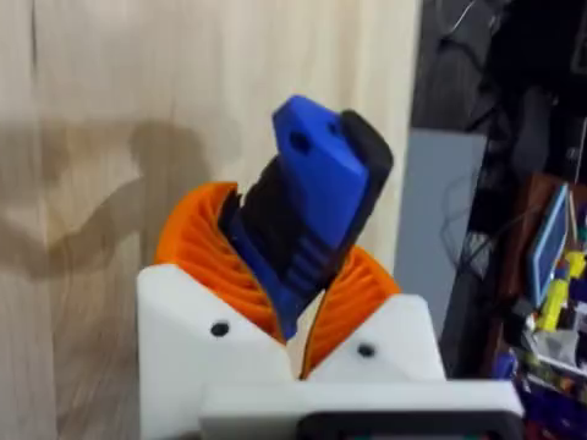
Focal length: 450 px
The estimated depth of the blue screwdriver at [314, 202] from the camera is 15.0 centimetres.
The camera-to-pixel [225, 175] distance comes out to 27.7 centimetres.
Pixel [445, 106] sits 224.9 centimetres from the camera.
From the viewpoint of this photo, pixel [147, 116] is 23.4 centimetres away.
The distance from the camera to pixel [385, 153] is 14.6 centimetres.
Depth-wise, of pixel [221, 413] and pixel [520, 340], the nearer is pixel [221, 413].
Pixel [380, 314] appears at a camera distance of 17.0 centimetres.
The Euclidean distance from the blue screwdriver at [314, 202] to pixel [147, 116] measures 12.8 centimetres.
